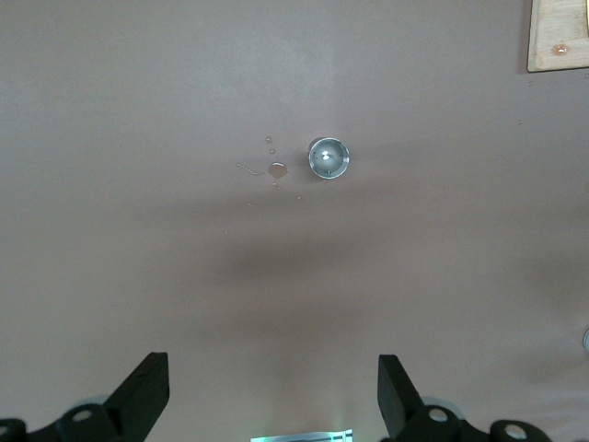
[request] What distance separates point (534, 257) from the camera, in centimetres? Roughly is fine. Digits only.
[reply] 60
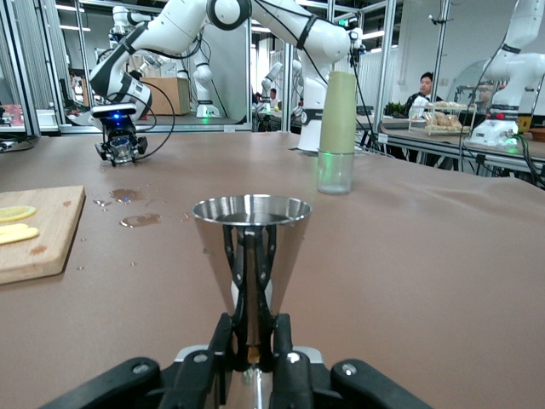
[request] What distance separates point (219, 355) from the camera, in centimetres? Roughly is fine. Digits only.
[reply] 12
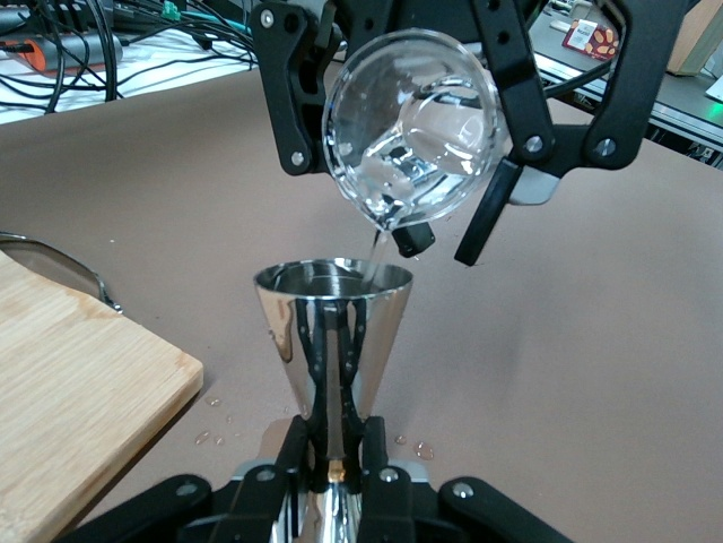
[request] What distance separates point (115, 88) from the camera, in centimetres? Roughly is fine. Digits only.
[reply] 46
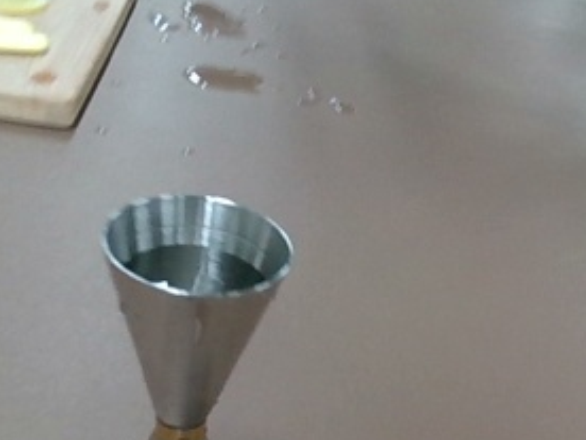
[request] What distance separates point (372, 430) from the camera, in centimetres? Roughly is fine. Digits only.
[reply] 33
